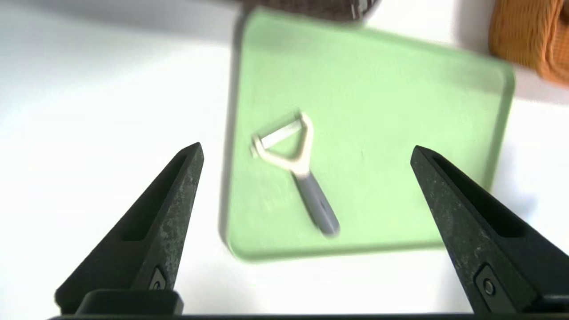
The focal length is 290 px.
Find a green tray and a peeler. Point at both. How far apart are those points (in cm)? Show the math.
Green tray: pixel (394, 92), depth ≈ 34.8 cm
Peeler: pixel (297, 165), depth ≈ 31.0 cm
Difference across the image ≈ 14.9 cm
Depth difference = 34.8 − 31.0 = 3.8 cm
Straight-line distance = √(difference across the image² + depth difference²) = √(14.9² + 3.8²) = 15.4 cm
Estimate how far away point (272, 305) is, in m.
0.351
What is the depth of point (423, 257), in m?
0.419
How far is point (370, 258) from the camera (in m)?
0.388
